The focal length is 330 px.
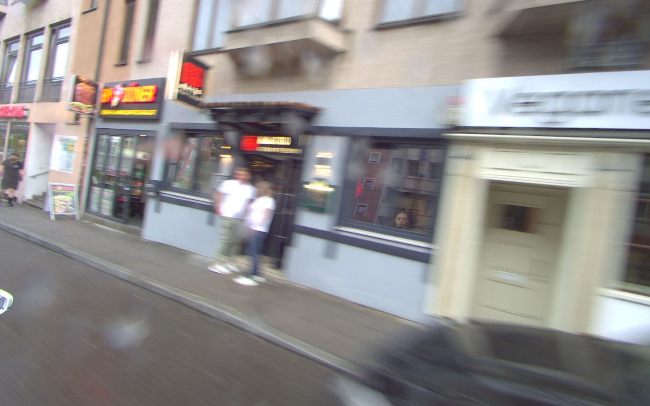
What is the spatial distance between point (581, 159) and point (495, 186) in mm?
1358

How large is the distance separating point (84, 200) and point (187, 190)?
15.5ft

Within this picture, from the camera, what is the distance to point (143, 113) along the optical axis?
338 inches

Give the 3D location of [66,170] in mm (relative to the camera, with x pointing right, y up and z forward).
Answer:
(-8431, 1290, 10824)

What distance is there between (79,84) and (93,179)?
2.62 meters

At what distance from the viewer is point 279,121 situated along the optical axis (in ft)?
18.2

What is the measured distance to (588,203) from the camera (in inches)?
153

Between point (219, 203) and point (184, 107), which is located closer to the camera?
point (219, 203)

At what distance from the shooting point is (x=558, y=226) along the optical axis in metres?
4.80

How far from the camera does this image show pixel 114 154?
1000 centimetres

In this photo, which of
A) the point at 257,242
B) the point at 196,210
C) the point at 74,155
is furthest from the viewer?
the point at 74,155

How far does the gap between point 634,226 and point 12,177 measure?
18.5 metres

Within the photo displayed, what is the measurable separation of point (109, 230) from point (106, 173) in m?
1.76

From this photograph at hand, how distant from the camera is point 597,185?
3.87 m

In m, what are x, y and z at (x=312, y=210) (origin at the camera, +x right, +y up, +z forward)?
(-0.24, 0.03, 5.78)

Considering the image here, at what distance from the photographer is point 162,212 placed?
26.4ft

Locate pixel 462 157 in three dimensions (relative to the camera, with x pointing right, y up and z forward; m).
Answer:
(1.88, 0.72, 4.63)

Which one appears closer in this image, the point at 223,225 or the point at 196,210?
the point at 223,225

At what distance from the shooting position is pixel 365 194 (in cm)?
1159

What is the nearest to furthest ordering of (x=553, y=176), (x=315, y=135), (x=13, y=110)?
(x=553, y=176) → (x=315, y=135) → (x=13, y=110)

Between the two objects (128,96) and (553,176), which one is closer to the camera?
(553,176)

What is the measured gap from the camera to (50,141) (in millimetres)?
13043

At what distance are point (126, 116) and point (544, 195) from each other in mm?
9853
